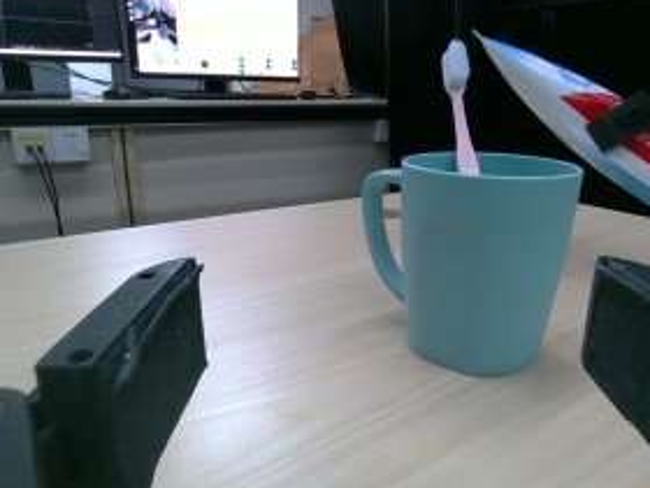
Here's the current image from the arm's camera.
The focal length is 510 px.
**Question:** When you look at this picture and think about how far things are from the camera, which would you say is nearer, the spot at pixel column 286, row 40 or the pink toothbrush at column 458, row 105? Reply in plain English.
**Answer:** That would be the pink toothbrush at column 458, row 105.

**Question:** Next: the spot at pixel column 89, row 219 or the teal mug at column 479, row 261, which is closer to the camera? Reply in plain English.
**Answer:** The teal mug at column 479, row 261 is nearer.

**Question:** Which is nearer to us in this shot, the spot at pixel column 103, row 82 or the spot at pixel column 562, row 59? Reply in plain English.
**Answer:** The spot at pixel column 562, row 59.

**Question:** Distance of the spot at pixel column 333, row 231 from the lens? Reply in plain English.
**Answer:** Depth: 49.6 cm.

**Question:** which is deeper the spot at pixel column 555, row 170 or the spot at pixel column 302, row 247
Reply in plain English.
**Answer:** The spot at pixel column 302, row 247 is further away.

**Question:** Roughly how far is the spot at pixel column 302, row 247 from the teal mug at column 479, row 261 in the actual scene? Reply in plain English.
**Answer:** Estimated: 24.0 cm.

